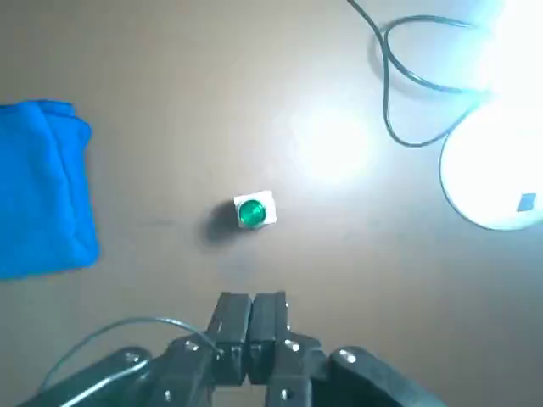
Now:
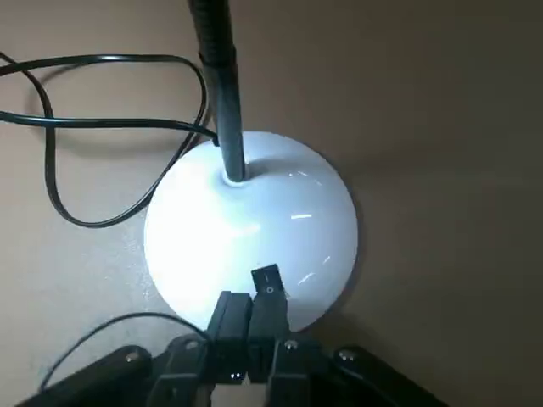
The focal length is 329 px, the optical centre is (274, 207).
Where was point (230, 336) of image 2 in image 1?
on the gripper
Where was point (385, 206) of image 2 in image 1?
out of view
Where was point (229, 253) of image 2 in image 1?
[495, 178]
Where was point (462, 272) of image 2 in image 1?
out of view
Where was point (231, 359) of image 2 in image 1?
on the gripper
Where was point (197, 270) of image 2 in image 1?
[474, 184]
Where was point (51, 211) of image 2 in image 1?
[383, 131]
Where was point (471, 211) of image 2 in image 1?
out of view
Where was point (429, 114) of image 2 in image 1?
out of view
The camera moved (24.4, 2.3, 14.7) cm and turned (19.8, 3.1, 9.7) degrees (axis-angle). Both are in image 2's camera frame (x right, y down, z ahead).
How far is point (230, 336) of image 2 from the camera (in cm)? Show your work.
Same point in image 1: it moves with the camera, so can't triangulate
Estimated depth ≈ 10.7 cm
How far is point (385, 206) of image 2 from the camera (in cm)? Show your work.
Same point in image 1: out of view, so can't triangulate
Estimated depth ≈ 23.0 cm
